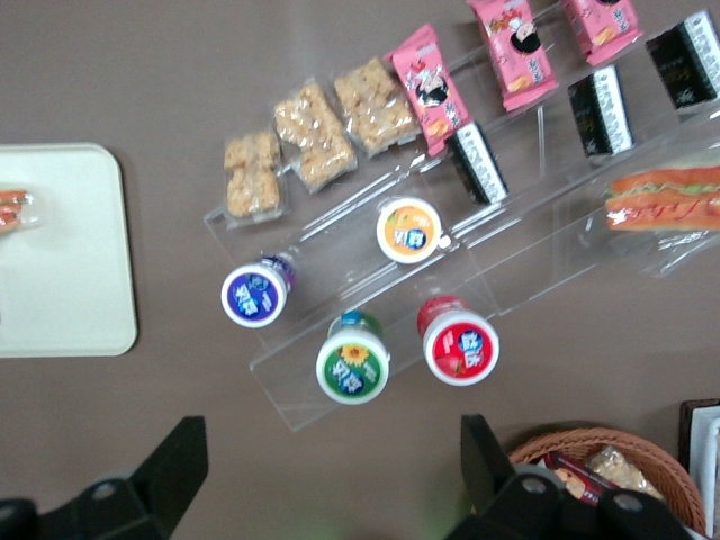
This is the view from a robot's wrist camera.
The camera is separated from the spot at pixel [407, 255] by 14.7 in.
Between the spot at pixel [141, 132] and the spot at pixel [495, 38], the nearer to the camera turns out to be the spot at pixel [495, 38].
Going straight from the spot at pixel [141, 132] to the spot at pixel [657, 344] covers 27.6 in.
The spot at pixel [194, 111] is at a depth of 20.4 in.
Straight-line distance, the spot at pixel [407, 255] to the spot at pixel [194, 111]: 13.2 in.
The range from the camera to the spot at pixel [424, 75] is 17.6 in.
